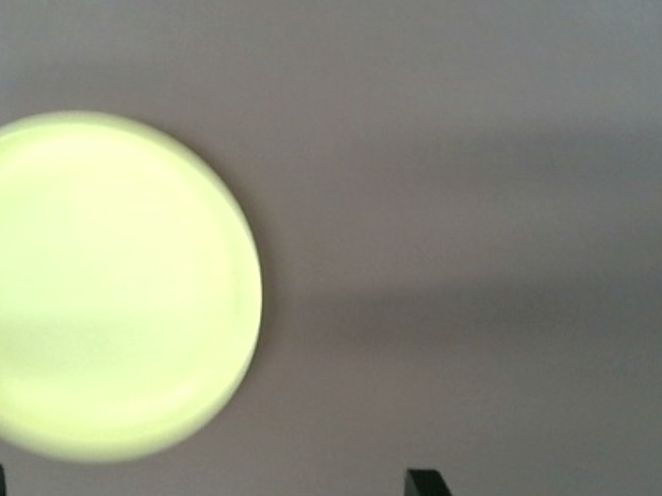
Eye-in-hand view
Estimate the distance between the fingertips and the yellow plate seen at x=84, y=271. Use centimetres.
21.6
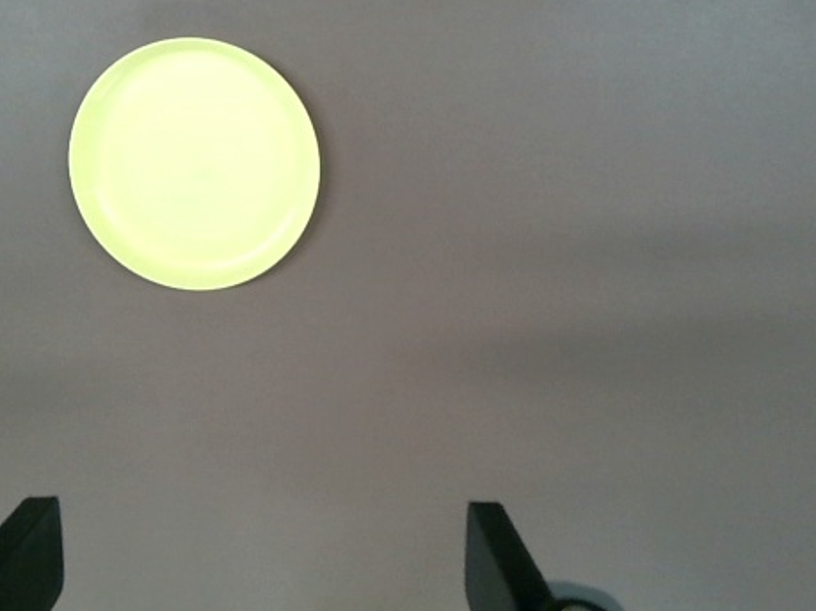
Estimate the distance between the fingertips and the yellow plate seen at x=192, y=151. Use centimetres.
38.8
